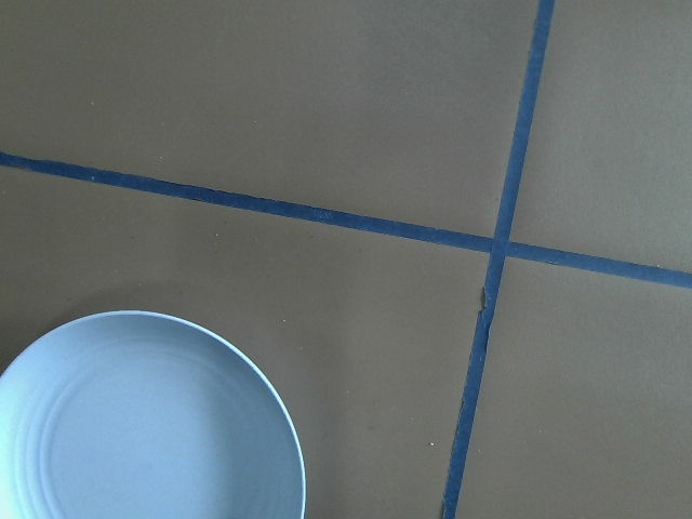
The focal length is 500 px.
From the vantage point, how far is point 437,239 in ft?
1.125

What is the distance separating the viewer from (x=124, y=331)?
0.337 meters

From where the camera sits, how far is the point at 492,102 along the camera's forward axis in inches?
13.34

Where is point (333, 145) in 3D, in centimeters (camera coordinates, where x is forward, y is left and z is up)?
(34.5, 1.0, 7.8)

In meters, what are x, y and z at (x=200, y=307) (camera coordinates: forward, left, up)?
(0.354, 0.104, -0.035)

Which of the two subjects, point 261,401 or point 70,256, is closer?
point 261,401

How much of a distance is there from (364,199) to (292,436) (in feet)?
0.540

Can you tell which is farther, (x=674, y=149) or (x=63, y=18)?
(x=63, y=18)

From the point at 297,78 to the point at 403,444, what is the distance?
265 mm

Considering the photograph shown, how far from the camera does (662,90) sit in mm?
333

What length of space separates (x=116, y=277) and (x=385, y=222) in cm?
19.5

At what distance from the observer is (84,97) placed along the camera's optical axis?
1.163ft

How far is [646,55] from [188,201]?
0.326 metres

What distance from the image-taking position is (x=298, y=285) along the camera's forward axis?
0.349m

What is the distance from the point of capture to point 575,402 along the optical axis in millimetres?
340

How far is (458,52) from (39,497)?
0.427 m

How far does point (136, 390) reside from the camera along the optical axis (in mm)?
351

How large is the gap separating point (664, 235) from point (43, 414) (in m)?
0.443

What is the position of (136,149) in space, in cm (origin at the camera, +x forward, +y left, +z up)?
(35.3, 14.9, 7.6)

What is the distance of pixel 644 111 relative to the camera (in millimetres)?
334
